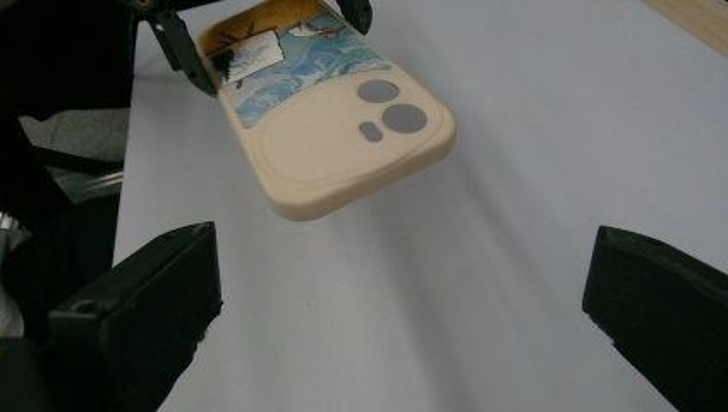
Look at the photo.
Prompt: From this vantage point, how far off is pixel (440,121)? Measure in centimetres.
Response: 14.8 centimetres

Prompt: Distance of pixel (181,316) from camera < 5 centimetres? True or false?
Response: False

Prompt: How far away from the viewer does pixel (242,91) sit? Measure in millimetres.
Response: 172 millimetres

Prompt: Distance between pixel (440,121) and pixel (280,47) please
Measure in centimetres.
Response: 9.7 centimetres

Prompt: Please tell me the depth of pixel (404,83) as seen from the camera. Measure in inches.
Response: 6.3 inches

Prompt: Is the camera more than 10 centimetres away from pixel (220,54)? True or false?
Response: True

